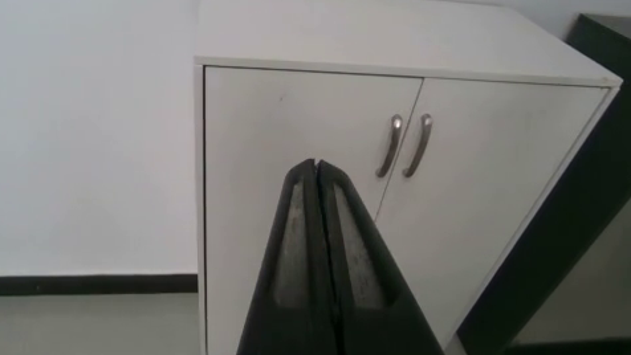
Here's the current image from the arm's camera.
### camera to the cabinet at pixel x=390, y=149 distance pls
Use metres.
0.562m or so.

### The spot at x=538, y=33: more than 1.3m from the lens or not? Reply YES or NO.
NO

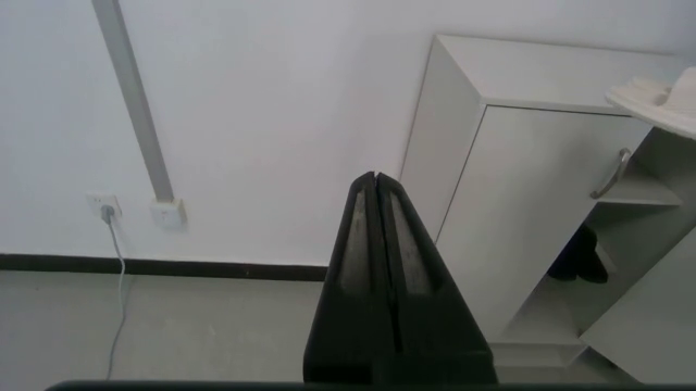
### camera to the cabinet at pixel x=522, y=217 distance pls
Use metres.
0.601m or so.

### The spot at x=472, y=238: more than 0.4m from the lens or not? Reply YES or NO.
YES

